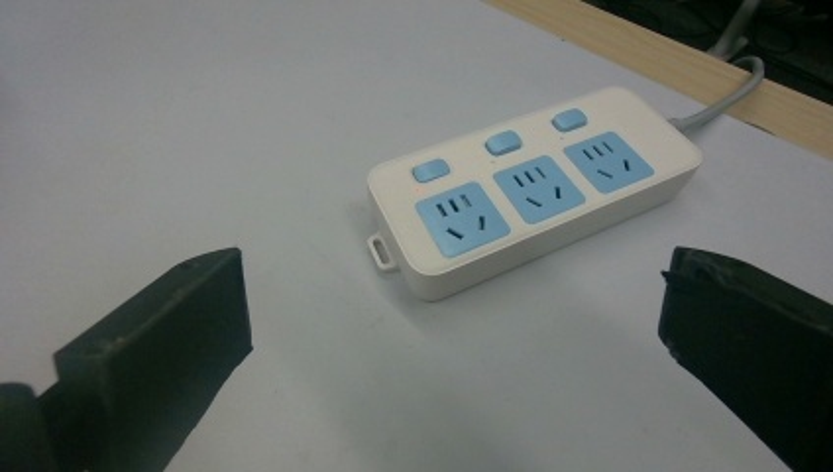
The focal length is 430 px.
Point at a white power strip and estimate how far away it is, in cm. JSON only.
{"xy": [484, 201], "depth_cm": 20.1}
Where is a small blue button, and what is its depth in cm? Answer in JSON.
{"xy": [570, 118], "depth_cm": 22.8}
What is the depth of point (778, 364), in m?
0.067
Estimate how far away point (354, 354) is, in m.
0.191
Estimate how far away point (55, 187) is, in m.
0.248
